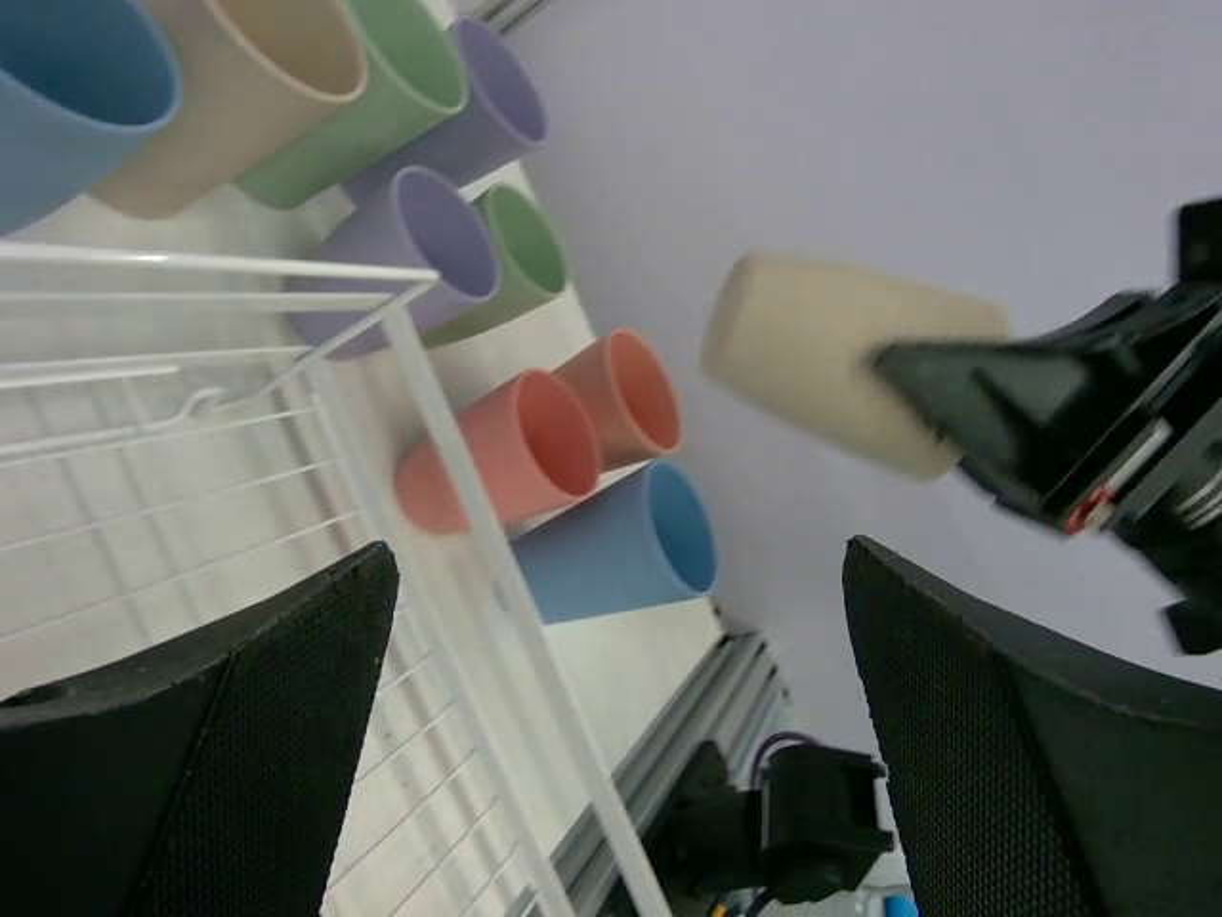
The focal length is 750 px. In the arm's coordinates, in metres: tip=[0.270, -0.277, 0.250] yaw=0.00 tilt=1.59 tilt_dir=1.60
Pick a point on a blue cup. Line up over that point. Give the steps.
Blue cup: at (631, 549)
Spot straight below the gripper: (51, 790)
Error right in the picture ≈ 0.186 m
Error up in the picture ≈ 0.160 m
Picture right, in the arm's axes = (cos(yaw), sin(yaw)) = (cos(0.00), sin(0.00)) = (1.000, 0.000)
Picture up, in the arm's axes = (-sin(yaw), cos(yaw)) = (0.000, 1.000)
Move = error right * picture right + error up * picture up = 0.186 * (1.000, 0.000) + 0.160 * (0.000, 1.000) = (0.186, 0.160) m
Goal = tip + move = (0.270, -0.277) + (0.186, 0.160) = (0.456, -0.117) m
Length of the move = sqrt(0.186^2 + 0.160^2) = 0.245 m
Lined up to begin with (within 0.02 m)? 0.245 >= 0.02, so no
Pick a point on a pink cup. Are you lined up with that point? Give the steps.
Pink cup: at (537, 421)
Spot straight below the gripper: (51, 790)
Error right in the picture ≈ 0.132 m
Error up in the picture ≈ 0.236 m
Picture right, in the arm's axes = (cos(yaw), sin(yaw)) = (cos(0.00), sin(0.00)) = (1.000, 0.000)
Picture up, in the arm's axes = (-sin(yaw), cos(yaw)) = (0.000, 1.000)
Move = error right * picture right + error up * picture up = 0.132 * (1.000, 0.000) + 0.236 * (0.000, 1.000) = (0.132, 0.236) m
Goal = tip + move = (0.270, -0.277) + (0.132, 0.236) = (0.402, -0.041) m
Length of the move = sqrt(0.132^2 + 0.236^2) = 0.270 m
Lined up (within 0.02 m)? 0.270 >= 0.02, so no
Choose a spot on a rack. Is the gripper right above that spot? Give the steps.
Rack: at (193, 463)
Spot straight below the gripper: (51, 790)
Error right in the picture ≈ -0.009 m (measured parallel to the ground, though from here the point appears right of the landing spot)
Error up in the picture ≈ 0.141 m
Picture right, in the arm's axes = (cos(yaw), sin(yaw)) = (cos(0.00), sin(0.00)) = (1.000, 0.000)
Picture up, in the arm's axes = (-sin(yaw), cos(yaw)) = (0.000, 1.000)
Move = error right * picture right + error up * picture up = -0.009 * (1.000, 0.000) + 0.141 * (0.000, 1.000) = (-0.009, 0.141) m
Goal = tip + move = (0.270, -0.277) + (-0.009, 0.141) = (0.261, -0.136) m
Length of the move = sqrt((-0.009)^2 + 0.141^2) = 0.141 m
Lined up (within 0.02 m)? 0.141 >= 0.02, so no
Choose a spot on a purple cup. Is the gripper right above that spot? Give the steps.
Purple cup: at (499, 128)
Spot straight below the gripper: (51, 790)
Error right in the picture ≈ 0.020 m
Error up in the picture ≈ 0.364 m
Picture right, in the arm's axes = (cos(yaw), sin(yaw)) = (cos(0.00), sin(0.00)) = (1.000, 0.000)
Picture up, in the arm's axes = (-sin(yaw), cos(yaw)) = (0.000, 1.000)
Move = error right * picture right + error up * picture up = 0.020 * (1.000, 0.000) + 0.364 * (0.000, 1.000) = (0.020, 0.364) m
Goal = tip + move = (0.270, -0.277) + (0.020, 0.364) = (0.290, 0.087) m
Length of the move = sqrt(0.020^2 + 0.364^2) = 0.365 m
Lined up (within 0.02 m)? 0.365 >= 0.02, so no
